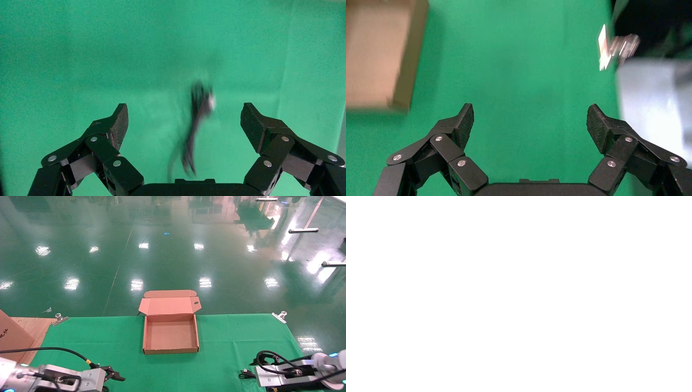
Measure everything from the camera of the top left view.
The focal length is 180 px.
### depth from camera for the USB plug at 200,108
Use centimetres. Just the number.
27.9

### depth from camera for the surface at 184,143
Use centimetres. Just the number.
28.4

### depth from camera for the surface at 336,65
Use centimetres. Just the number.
31.9

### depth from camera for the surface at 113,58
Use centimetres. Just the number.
23.9

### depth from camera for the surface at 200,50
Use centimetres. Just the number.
26.4

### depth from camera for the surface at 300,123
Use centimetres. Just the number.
32.8

